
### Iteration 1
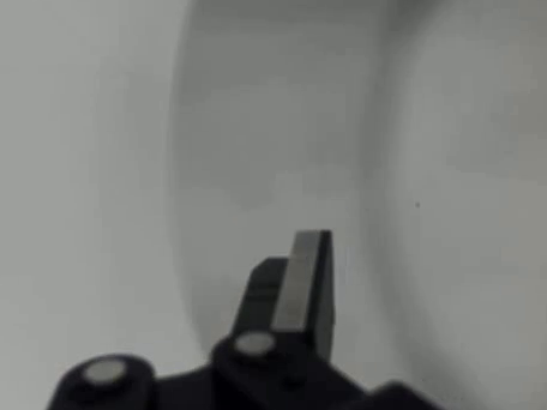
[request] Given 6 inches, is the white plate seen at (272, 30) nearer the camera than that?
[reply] no
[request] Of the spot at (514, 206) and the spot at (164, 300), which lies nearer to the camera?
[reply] the spot at (514, 206)

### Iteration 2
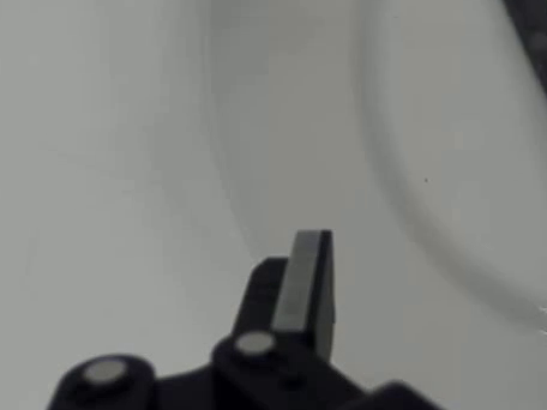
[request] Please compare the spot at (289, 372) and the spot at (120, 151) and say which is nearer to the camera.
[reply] the spot at (289, 372)
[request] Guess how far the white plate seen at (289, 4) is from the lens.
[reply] 9.3 inches
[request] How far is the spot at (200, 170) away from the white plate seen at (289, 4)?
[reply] 2.2 inches

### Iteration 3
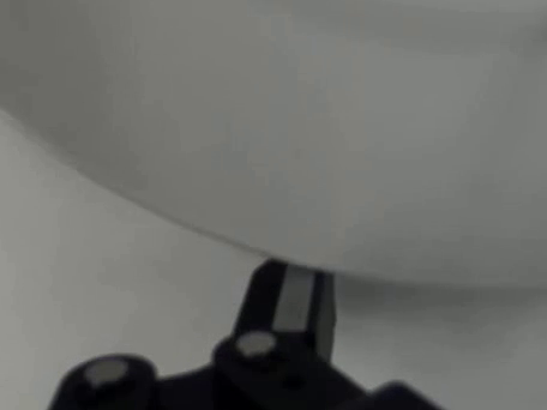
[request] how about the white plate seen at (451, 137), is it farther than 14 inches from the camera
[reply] no
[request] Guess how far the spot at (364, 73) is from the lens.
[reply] 5.9 inches
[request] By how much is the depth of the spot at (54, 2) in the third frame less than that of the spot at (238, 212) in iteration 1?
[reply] 2.2 inches

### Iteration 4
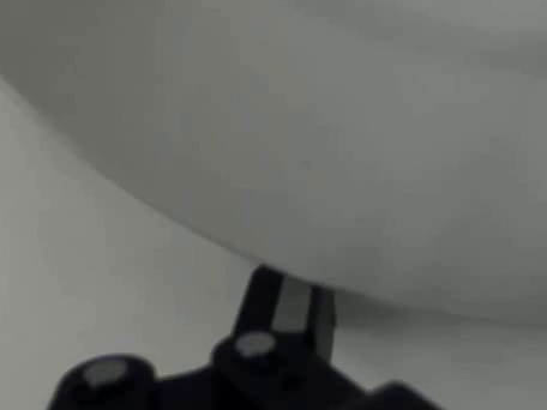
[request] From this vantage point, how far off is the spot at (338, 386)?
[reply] 4.2 inches
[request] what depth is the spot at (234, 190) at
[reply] 5.5 inches
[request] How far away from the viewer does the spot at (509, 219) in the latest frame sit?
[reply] 5.3 inches
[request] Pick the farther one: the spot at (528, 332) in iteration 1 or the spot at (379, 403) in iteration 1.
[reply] the spot at (528, 332) in iteration 1
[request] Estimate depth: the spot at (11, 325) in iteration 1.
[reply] 8.9 inches
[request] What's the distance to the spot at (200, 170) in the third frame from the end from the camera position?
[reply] 9.8 inches
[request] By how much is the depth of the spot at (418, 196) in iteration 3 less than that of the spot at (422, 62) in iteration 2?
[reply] 3.3 inches
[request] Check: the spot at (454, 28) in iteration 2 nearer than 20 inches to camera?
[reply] yes
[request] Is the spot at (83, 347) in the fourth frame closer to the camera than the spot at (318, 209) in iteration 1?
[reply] yes
